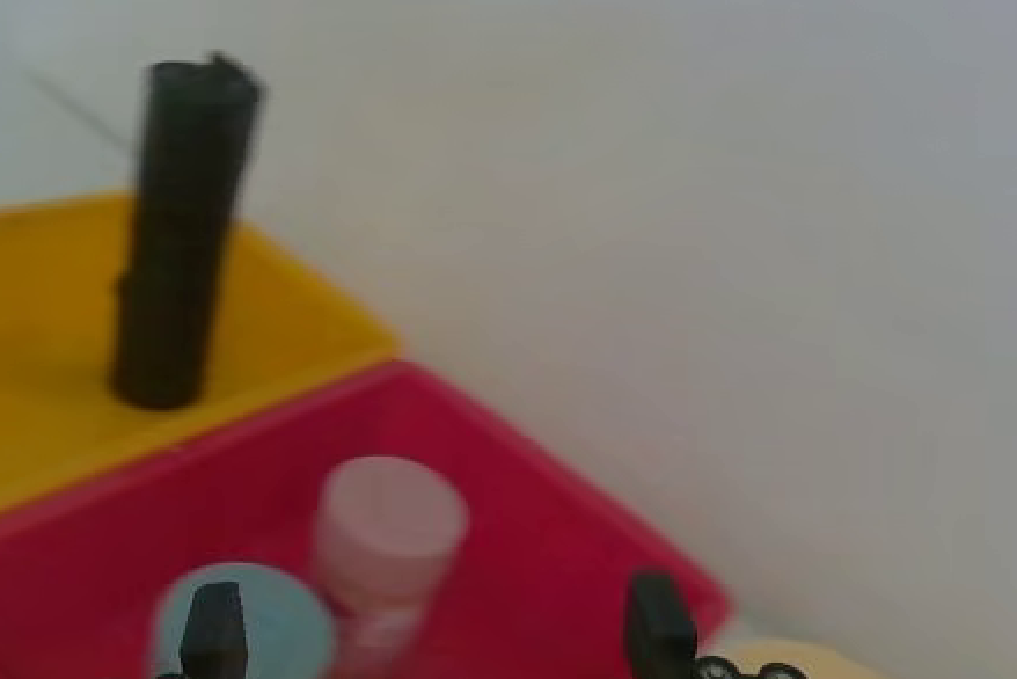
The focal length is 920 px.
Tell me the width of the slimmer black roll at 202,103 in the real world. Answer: 4.0 centimetres
